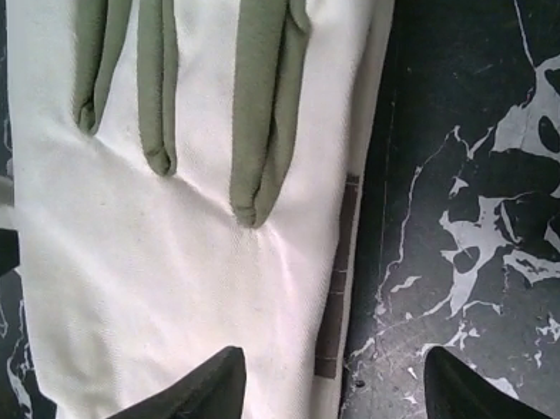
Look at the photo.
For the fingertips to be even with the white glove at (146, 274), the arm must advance 4.8 centimeters.
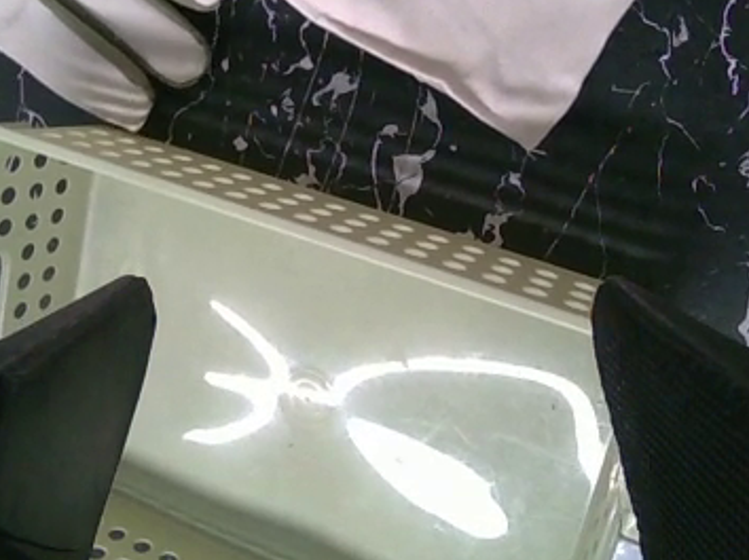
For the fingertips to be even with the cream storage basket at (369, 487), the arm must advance 5.8 centimeters.
